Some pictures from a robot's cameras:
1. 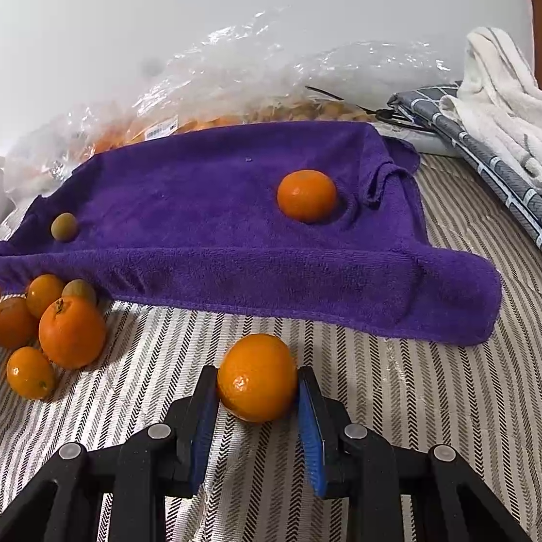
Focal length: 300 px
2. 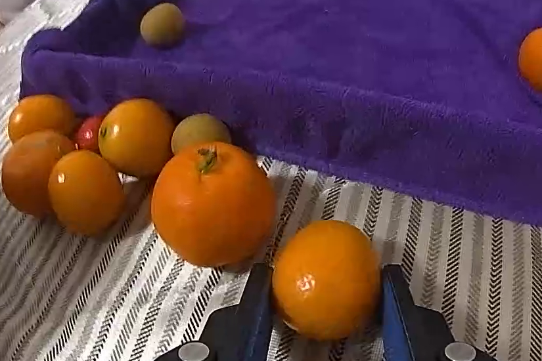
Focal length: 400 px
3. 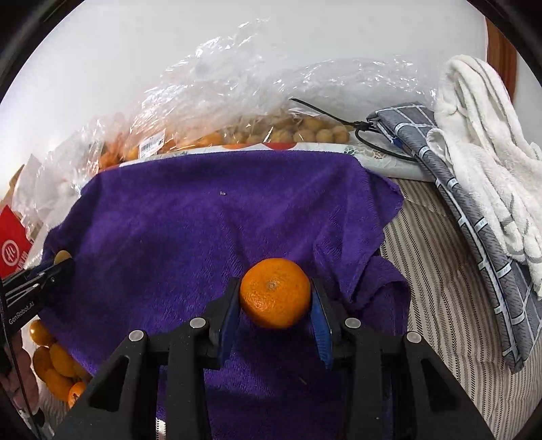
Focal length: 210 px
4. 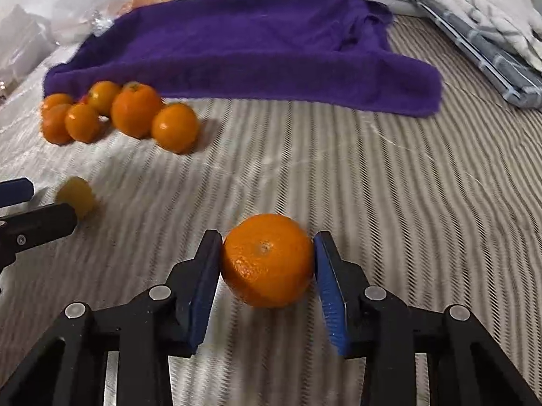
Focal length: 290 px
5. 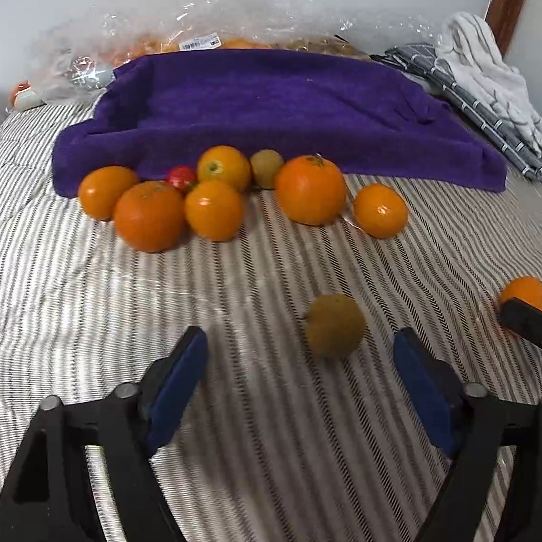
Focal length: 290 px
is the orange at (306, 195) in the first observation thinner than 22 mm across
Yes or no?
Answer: No.
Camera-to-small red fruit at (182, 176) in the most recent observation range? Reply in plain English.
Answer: Approximately 159 mm.
